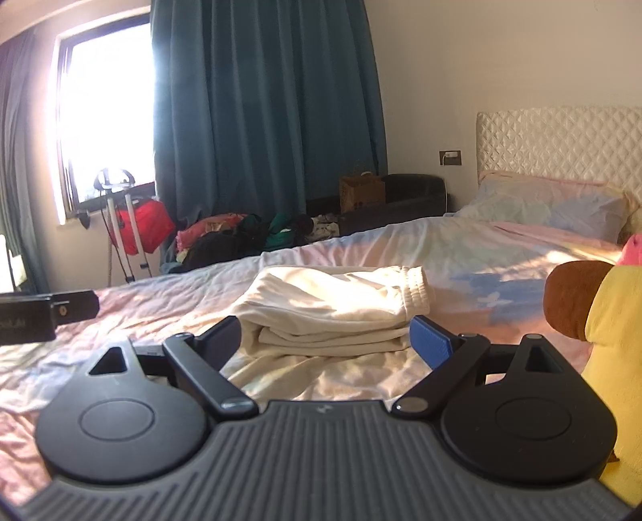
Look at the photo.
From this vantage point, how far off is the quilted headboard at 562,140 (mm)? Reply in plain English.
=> From where the picture was taken, the quilted headboard at 562,140 is about 773 millimeters away.
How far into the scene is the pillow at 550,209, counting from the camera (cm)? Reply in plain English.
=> The pillow at 550,209 is at a depth of 73.9 centimeters.
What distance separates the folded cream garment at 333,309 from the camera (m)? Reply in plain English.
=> The z-distance from the camera to the folded cream garment at 333,309 is 0.490 meters.
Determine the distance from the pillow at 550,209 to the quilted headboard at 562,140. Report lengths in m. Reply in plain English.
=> The distance separating the pillow at 550,209 and the quilted headboard at 562,140 is roughly 0.309 meters.
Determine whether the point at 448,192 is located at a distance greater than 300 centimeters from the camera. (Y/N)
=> N
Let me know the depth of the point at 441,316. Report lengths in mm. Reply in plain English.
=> The range from the camera to the point at 441,316 is 493 millimeters.
